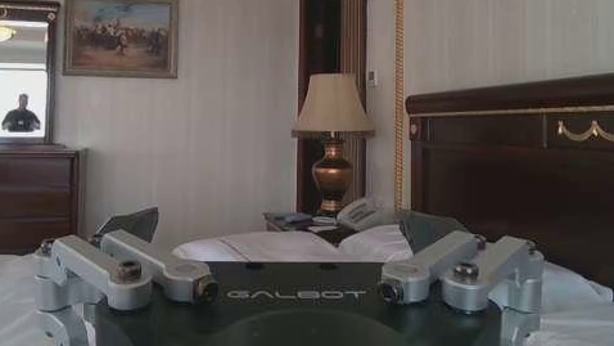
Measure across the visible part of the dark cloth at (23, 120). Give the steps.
Physical size ≈ 22.4 cm
Opposite edges: (3, 120), (37, 120)
Size in pixels = 37 − 3 = 34 px
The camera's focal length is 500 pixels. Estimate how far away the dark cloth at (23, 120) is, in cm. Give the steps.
Distance = focal length × physical size ÷ size in pixels = 500 × 22.4 ÷ 34 = 329.4 cm
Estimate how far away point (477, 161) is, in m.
1.773
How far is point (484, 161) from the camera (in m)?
1.734
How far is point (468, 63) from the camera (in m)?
1.882
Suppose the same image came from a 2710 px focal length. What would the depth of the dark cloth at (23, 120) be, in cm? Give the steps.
Distance = focal length × physical size ÷ size in pixels = 2710 × 22.4 ÷ 34 = 1785.4 cm
